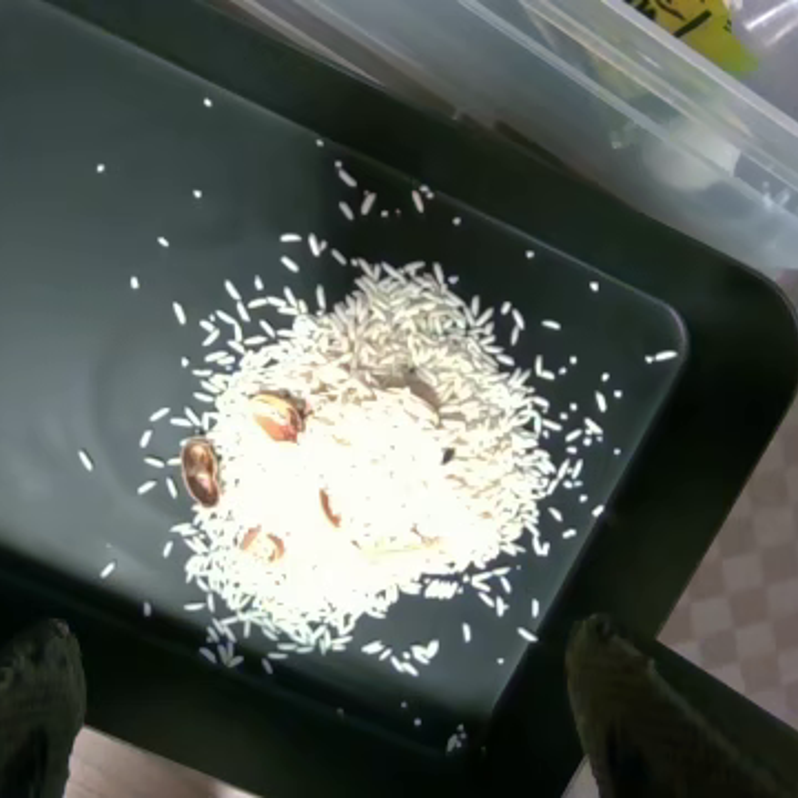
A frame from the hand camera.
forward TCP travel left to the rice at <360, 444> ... 0.12 m.
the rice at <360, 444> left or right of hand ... Right.
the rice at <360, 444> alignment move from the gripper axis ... Right: 0.01 m, then down: 0.03 m.
